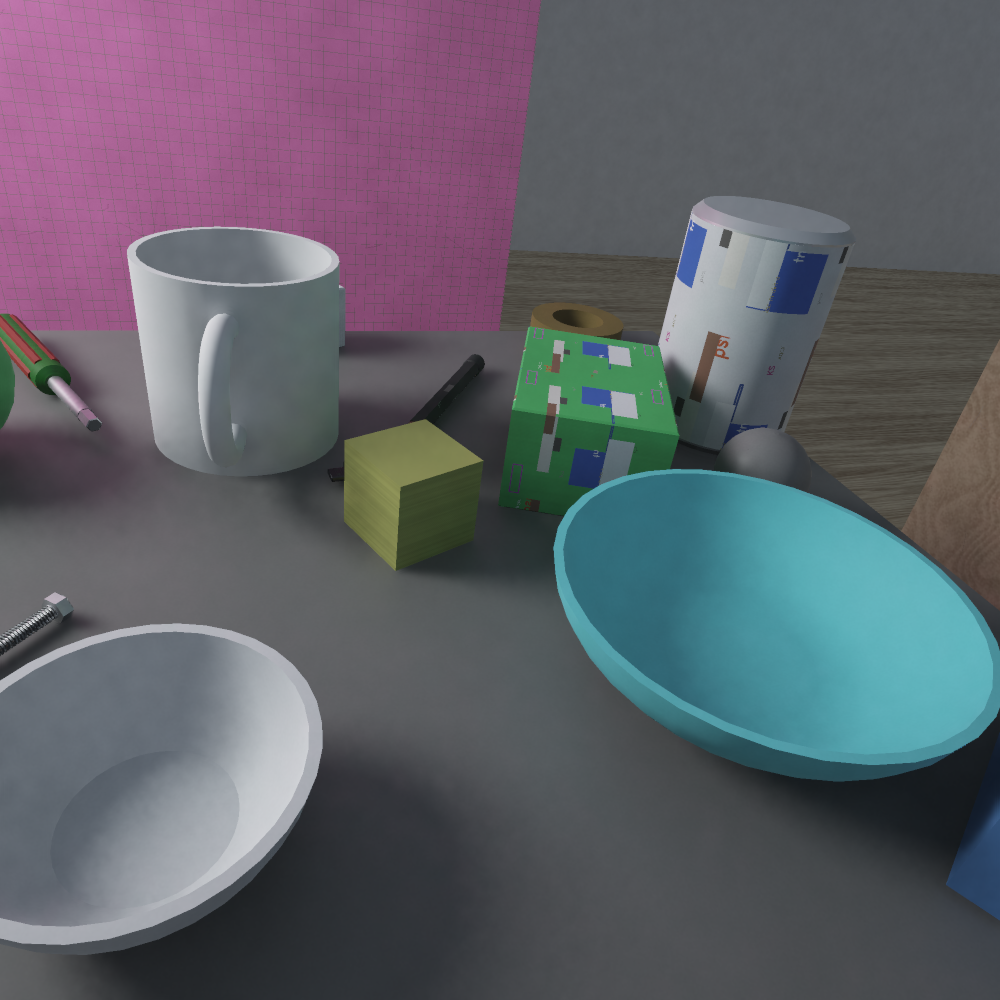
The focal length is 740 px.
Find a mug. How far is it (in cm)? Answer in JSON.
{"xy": [264, 353], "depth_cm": 28.0}
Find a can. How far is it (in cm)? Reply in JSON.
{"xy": [747, 314], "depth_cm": 33.1}
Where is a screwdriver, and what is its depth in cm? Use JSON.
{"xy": [43, 367], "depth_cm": 33.2}
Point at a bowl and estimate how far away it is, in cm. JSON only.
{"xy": [145, 782], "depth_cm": 18.2}
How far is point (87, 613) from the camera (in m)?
0.232
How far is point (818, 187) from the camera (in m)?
3.771
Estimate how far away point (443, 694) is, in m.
0.222
